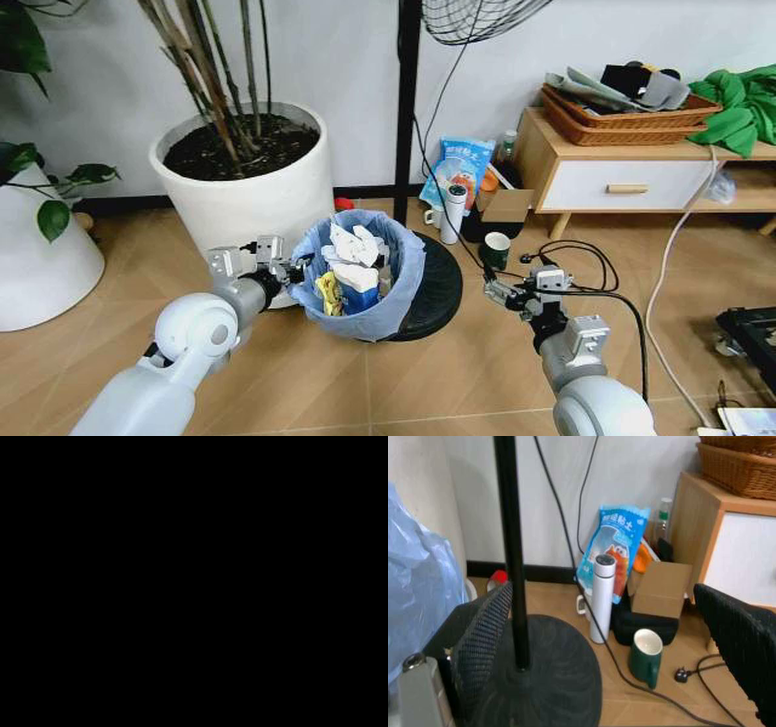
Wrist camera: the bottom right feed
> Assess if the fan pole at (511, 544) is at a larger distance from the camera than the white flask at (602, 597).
no
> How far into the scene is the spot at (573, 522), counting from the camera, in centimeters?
approximately 85.4 cm
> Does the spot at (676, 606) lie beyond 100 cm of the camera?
no
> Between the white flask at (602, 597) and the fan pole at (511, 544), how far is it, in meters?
approximately 0.324 m
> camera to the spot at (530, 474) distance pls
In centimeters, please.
approximately 79.0 cm
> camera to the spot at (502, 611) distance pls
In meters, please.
approximately 0.098 m
